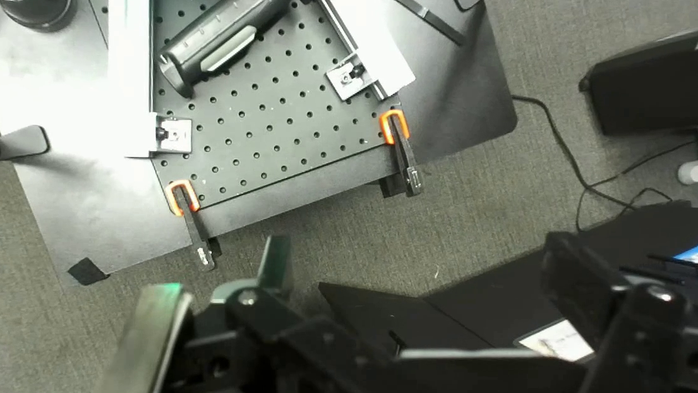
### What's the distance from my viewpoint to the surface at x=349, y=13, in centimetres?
54.8

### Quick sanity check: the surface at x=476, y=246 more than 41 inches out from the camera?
Yep.

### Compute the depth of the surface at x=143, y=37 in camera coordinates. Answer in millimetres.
494

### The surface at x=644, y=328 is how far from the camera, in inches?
3.8

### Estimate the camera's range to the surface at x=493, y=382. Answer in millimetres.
88

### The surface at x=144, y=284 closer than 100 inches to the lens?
Yep.

